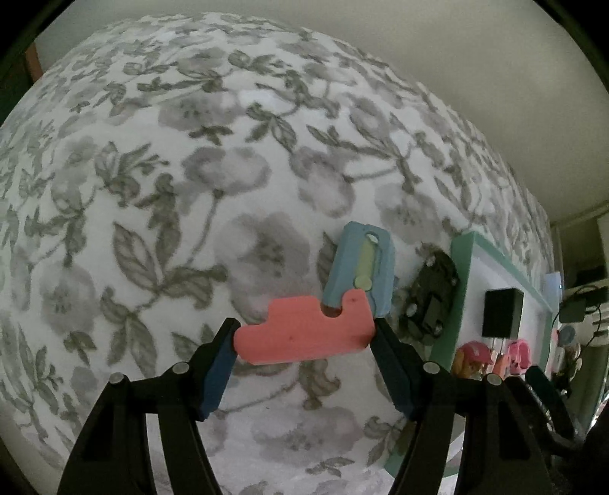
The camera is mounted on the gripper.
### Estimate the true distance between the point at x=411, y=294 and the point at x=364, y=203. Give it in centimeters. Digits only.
7.9

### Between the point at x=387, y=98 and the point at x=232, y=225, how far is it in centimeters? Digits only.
24.8

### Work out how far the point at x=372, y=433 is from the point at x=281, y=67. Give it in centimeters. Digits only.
36.7

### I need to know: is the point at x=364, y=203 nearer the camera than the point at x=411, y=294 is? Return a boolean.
False

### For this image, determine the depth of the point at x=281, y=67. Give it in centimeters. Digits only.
19.7

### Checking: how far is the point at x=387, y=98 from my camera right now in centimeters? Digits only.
22.6

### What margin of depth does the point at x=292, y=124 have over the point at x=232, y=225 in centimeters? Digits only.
3.0

